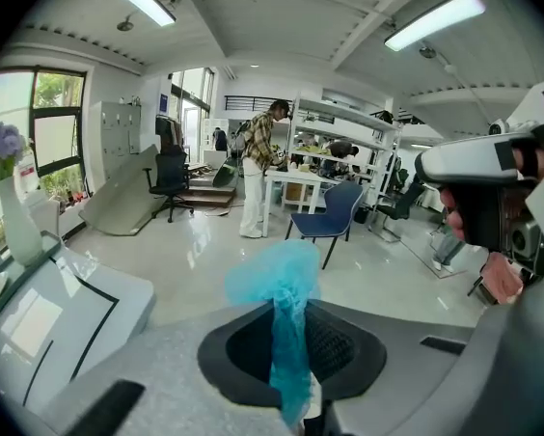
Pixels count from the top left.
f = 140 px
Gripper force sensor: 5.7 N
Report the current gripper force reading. The gripper force sensor reads 5.7 N.
How far off is the blue chair seen at [332, 211] from the spot at pixel [262, 164]? Reply in plain English. The distance of the spot at pixel [262, 164] from the blue chair seen at [332, 211] is about 0.86 m.
Depth to the spot at pixel [387, 144], please. Reply in plain English. The distance from the camera to the spot at pixel [387, 144] is 2.29 m.
Let me know whether the spot at pixel [342, 99] is farther from the camera than 4.6 m. Yes
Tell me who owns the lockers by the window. I can't tell who owns the lockers from a photo.
For this photo, is the standing person seen at [258, 166] or the blue chair seen at [332, 211] closer to the camera? Reply in plain English. Weighing the standing person seen at [258, 166] against the blue chair seen at [332, 211] for camera distance, the nearer is the blue chair.
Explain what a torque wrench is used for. A torque wrench is used to tighten a bolt or nut to a specific torque.
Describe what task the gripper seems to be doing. It seems to be picking up or moving a thin, crumpled piece of plastic that looks like a bag.
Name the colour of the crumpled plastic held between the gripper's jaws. The crumpled plastic is light blue.
